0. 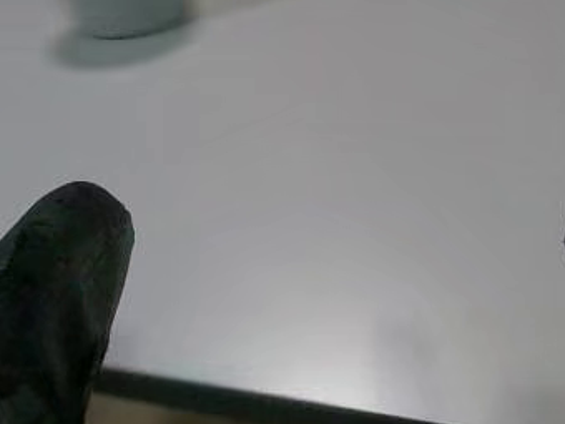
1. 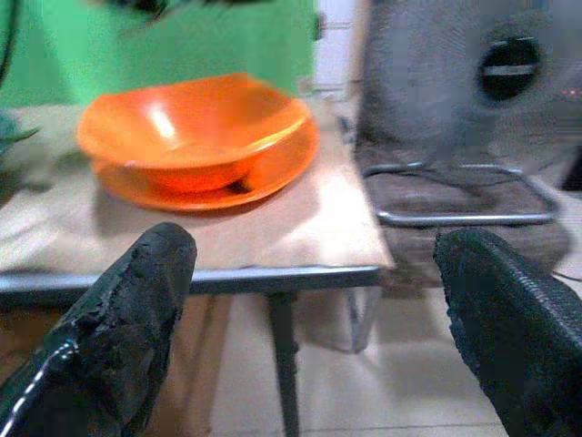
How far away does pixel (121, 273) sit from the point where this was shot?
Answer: 70 mm.
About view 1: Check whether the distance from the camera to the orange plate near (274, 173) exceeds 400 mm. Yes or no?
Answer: No.
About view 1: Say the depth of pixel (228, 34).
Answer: 466 mm.
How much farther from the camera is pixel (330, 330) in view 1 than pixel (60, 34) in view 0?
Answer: 638 mm.
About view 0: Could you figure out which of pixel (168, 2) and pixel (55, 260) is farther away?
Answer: Pixel (168, 2).
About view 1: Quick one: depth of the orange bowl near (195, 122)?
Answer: 387 mm.
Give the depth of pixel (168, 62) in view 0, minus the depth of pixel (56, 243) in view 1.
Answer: 57 mm.
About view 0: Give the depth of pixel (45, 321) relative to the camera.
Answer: 74 mm.
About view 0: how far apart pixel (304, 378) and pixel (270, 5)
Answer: 239 mm.
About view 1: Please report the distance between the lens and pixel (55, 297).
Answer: 241 mm.
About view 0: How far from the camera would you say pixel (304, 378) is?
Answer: 182 mm.
